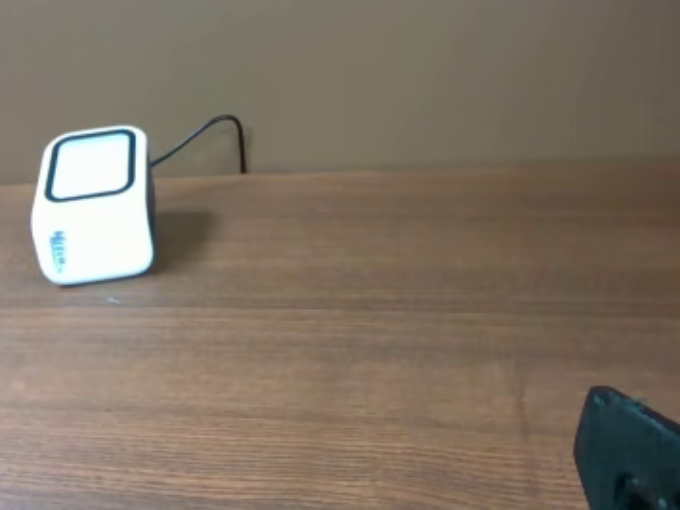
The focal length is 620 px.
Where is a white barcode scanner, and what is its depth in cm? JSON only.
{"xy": [90, 216], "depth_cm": 47.1}
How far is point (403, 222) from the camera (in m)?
0.524
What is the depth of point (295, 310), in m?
0.430
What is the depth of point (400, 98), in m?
0.593
